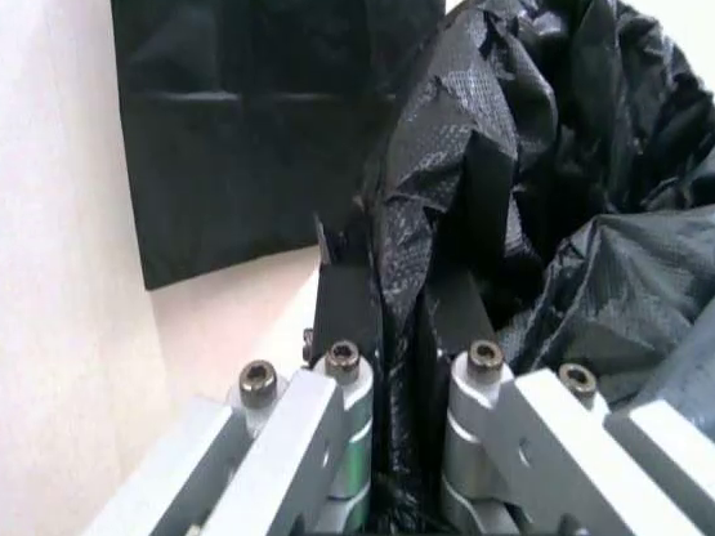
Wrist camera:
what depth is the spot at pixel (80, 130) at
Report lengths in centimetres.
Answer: 33 cm
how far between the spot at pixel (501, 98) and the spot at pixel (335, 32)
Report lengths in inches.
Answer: 11 in
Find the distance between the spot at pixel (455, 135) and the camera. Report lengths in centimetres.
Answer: 11 cm
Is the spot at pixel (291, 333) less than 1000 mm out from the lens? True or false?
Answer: true
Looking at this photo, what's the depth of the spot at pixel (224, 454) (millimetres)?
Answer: 77 mm
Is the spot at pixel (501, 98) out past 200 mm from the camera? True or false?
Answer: false
